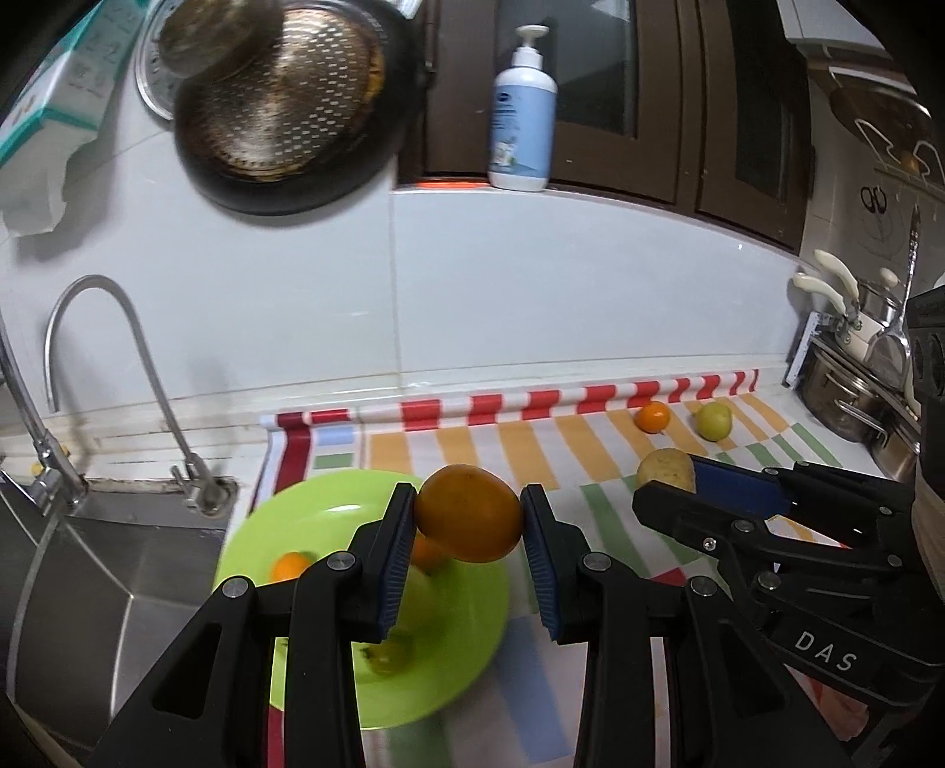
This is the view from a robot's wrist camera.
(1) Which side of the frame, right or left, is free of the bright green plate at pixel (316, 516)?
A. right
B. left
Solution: A.
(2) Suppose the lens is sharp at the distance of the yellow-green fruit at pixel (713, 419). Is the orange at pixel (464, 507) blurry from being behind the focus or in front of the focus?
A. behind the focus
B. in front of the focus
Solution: B.
